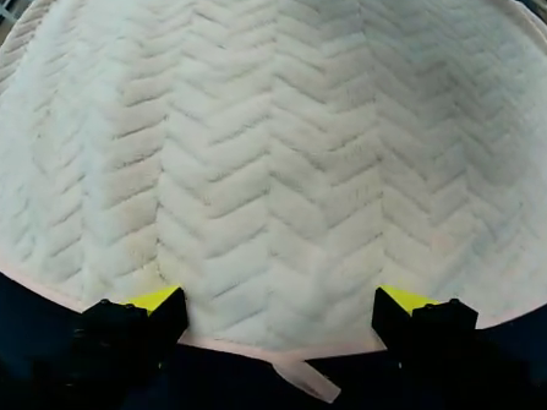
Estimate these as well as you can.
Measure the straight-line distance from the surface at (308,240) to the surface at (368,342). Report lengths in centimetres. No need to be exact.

Around 6 centimetres

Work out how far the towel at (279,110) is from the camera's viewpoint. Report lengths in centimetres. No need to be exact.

Around 11 centimetres

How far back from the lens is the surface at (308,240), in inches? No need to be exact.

Around 4 inches

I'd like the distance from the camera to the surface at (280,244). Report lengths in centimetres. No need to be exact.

Around 11 centimetres

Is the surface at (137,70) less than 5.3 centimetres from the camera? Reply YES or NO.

NO

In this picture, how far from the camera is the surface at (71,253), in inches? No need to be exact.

Around 4 inches

